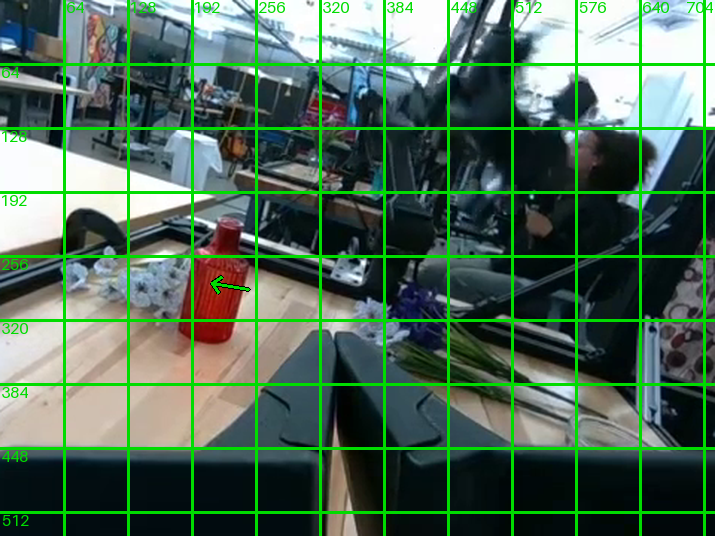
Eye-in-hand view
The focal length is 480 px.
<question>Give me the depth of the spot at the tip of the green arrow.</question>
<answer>The camera is 0.490 m from the spot at the tip of the green arrow.</answer>
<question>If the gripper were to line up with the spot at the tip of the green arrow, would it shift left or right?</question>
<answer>I'm going with left.</answer>
